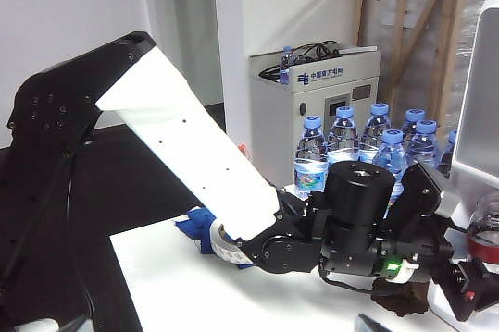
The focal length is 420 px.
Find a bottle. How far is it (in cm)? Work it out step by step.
Pixel: (311, 165)
Edges: (295, 157), (326, 157)
Span in the image = 326 - 295 = 31 px
Actual span ≈ 6.0 cm
Distance = focal length · actual span / span in the image = 420 · 6.0 / 31 = 81.3 cm
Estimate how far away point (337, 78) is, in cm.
201.9
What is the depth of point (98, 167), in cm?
308.6
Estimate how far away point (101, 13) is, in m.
3.18
